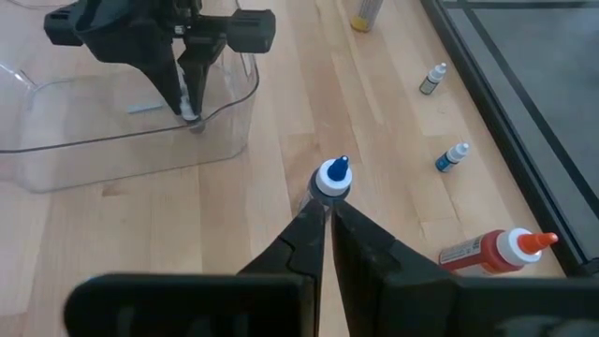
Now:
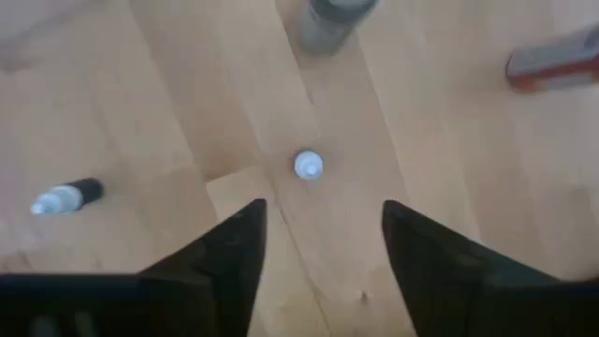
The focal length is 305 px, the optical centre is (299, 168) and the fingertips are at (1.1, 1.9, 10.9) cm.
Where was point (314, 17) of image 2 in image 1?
[311, 199]
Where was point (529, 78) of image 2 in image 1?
[450, 265]
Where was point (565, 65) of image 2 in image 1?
[467, 257]
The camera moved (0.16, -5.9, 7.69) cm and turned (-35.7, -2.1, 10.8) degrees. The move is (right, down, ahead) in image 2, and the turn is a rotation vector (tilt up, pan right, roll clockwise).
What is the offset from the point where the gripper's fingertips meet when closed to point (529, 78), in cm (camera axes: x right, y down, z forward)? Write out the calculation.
In image 1: (450, 265)
Lens distortion: small
Corrected for the turn = (450, 265) rotated by (35.7, 2.1, -10.8) degrees = (467, 36)
Parallax in x = 467 − 529 = -62 px
Pixels from centre = 467 − 299 = 168 px
Depth = (focal length × move right − pixels from centre × move ahead) ÷ parallax = (305 × 0.16 − 168 × 7.69) ÷ (-62) = (48.8 − 1291.92) ÷ (-62) = -1243.12 ÷ (-62) = 20.1 cm
Right of the camera ≈ 15.4 cm
Down from the camera ≈ -6.0 cm
From the fingertips = (right, down, depth) − fingertips = (15.4, -6.0, 20.1) − (1.1, 1.9, 10.9) = (14.3, -7.9, 9.2) cm
Between the fingers? no
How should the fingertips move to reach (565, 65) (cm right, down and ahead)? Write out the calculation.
In image 1: (467, 257)
Lens distortion: small
Corrected for the turn = (467, 257) rotated by (35.7, 2.1, -10.8) degrees = (487, 23)
Parallax in x = 487 − 565 = -78 px
Pixels from centre = 487 − 299 = 188 px
Depth = (focal length × move right − pixels from centre × move ahead) ÷ parallax = (305 × 0.16 − 188 × 7.69) ÷ (-78) = (48.8 − 1445.72) ÷ (-78) = -1396.92 ÷ (-78) = 17.9 cm
Right of the camera ≈ 15.8 cm
Down from the camera ≈ -6.2 cm
From the fingertips = (right, down, depth) − fingertips = (15.8, -6.2, 17.9) − (1.1, 1.9, 10.9) = (14.7, -8.1, 7.0) cm
Between the fingers? no
